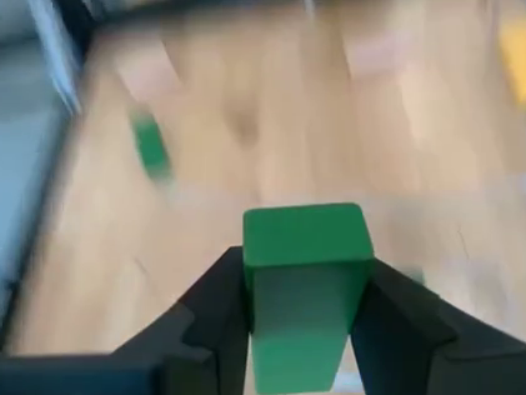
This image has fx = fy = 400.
Would a ruler show the green block as wider than 0.4 in?
yes
Compute the depth of the green block in camera coordinates. No need to be exact.
3 in
